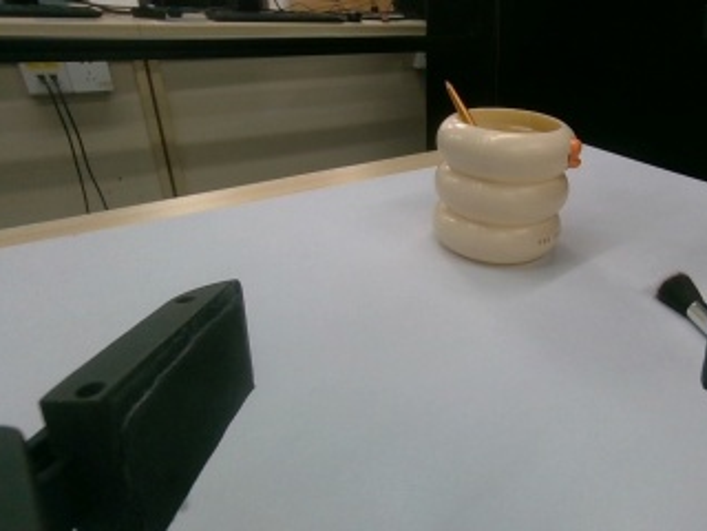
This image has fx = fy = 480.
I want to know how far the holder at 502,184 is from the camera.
Estimated at 0.332 m.
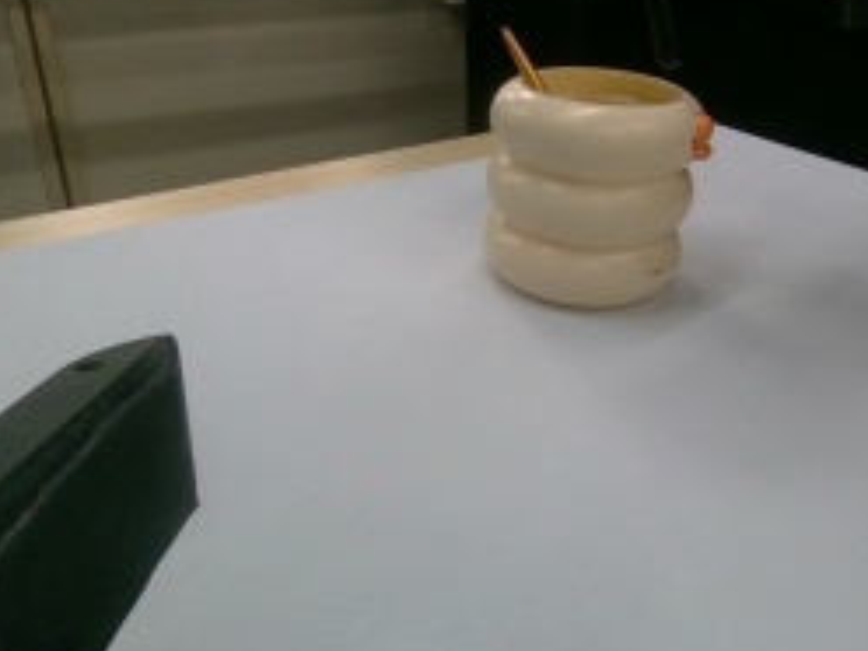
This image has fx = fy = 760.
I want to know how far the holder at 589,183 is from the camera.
Estimated at 0.341 m.
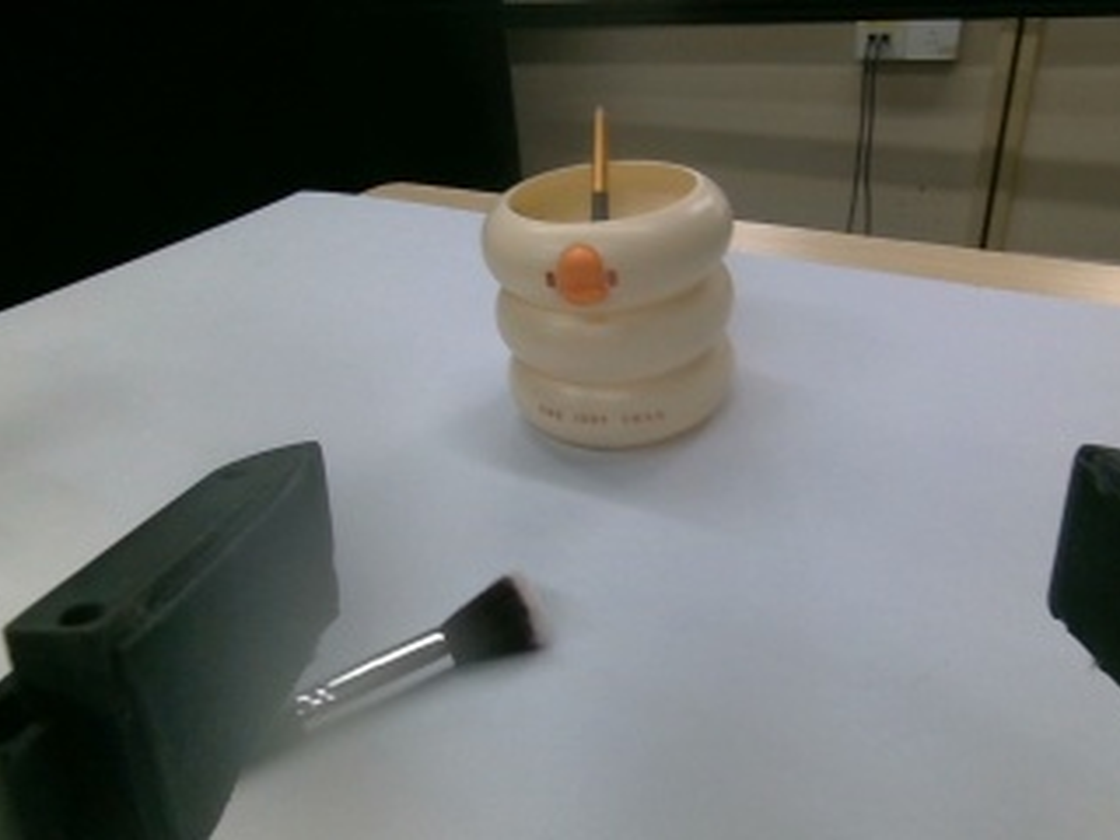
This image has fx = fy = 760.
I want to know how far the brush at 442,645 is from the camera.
Estimated at 0.235 m.
